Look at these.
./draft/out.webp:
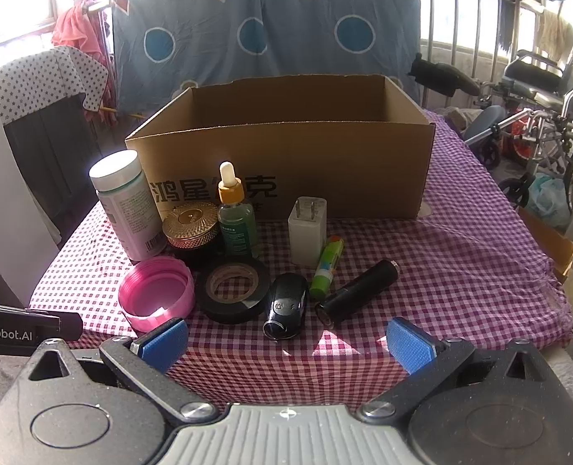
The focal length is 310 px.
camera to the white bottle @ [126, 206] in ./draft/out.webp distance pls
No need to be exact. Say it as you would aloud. twenty-five centimetres
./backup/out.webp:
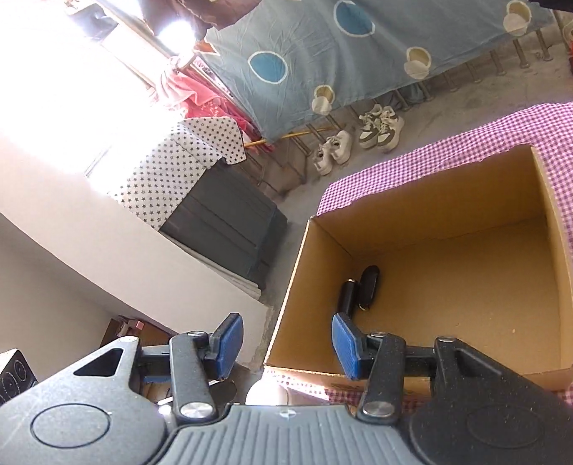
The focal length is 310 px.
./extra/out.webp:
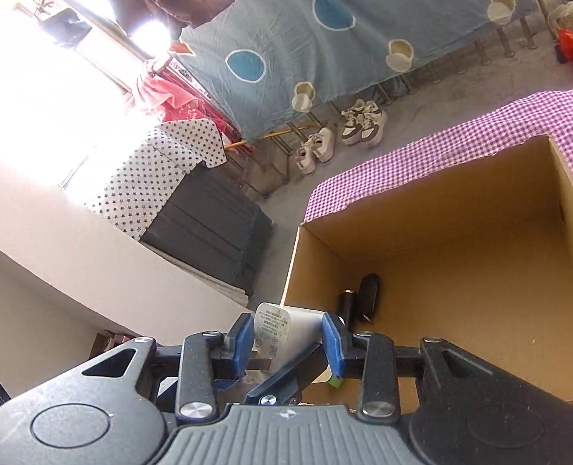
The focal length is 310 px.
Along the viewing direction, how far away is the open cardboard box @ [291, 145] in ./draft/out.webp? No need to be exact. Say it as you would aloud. twenty-seven centimetres
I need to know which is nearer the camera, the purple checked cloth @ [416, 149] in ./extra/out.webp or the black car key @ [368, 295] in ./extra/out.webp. the black car key
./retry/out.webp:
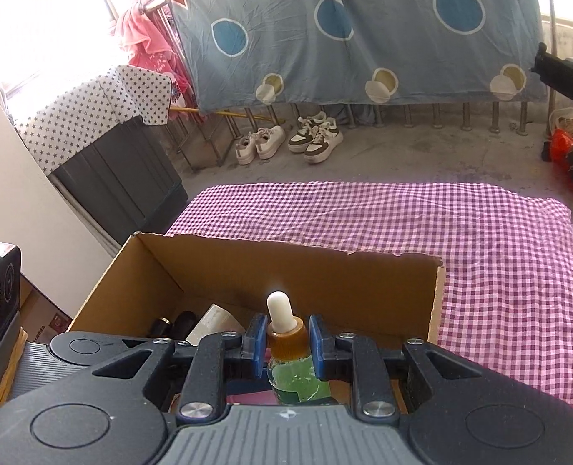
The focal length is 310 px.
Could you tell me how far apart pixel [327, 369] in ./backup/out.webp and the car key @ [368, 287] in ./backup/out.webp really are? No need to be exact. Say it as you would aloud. twelve centimetres
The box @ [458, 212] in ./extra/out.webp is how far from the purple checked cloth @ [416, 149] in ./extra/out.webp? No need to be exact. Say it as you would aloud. twenty-one centimetres
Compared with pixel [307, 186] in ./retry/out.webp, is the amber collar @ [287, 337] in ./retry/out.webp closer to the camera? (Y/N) Y
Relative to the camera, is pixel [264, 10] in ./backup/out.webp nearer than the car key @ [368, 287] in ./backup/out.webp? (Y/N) N
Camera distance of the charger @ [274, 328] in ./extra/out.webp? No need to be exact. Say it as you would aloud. thirteen centimetres
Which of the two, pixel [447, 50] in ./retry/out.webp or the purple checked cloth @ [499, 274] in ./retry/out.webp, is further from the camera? pixel [447, 50] in ./retry/out.webp
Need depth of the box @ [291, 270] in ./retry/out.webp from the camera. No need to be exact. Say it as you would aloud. twenty-three centimetres
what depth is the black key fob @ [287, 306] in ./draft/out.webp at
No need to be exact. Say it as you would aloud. twenty-two centimetres
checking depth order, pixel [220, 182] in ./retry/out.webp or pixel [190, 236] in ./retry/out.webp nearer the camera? pixel [190, 236] in ./retry/out.webp
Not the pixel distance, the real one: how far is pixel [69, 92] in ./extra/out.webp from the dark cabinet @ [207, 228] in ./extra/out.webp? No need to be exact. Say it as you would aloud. one hundred thirty-five centimetres
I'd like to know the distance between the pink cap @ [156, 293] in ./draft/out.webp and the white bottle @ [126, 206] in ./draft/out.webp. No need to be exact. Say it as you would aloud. eight centimetres
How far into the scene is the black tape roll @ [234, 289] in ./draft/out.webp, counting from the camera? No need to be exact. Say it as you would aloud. twenty-five centimetres
